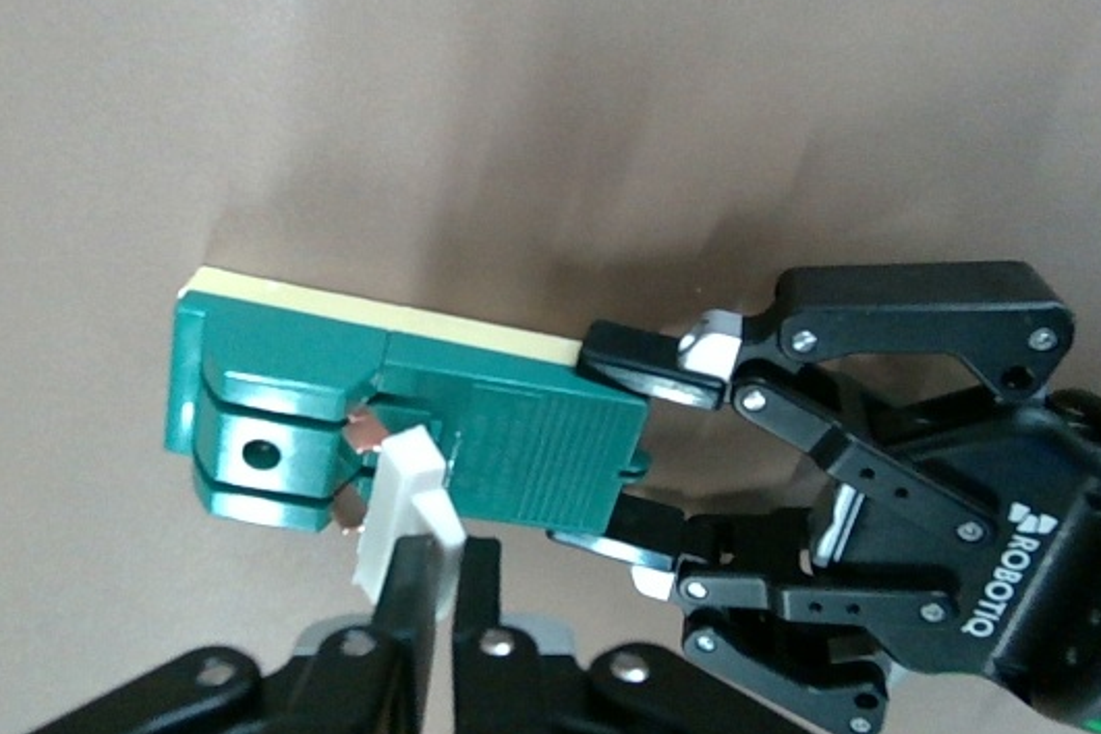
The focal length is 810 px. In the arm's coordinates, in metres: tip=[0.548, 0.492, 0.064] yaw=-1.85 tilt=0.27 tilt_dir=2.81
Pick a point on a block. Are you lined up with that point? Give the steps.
Block: at (455, 424)
Spot straight below the gripper: (455, 479)
Offset right in the image ~ 0.000 m
Offset up in the image ~ 0.017 m
Image right, in the arm's axes = (cos(yaw), sin(yaw)) = (cos(-1.85), sin(-1.85)) = (-0.276, -0.961)
Image up, in the arm's axes = (-sin(yaw), cos(yaw)) = (0.961, -0.276)
Move = offset right * image right + offset up * image up = 0.000 * (-0.276, -0.961) + 0.017 * (0.961, -0.276) = (0.016, -0.005) m
Target = tip + move = (0.548, 0.492) + (0.016, -0.005) = (0.564, 0.487) m
Length of the move = sqrt(0.016**2 + (-0.005)**2) = 0.017 m
Lined up (within 0.02 m)? 0.017 < 0.02, so yes
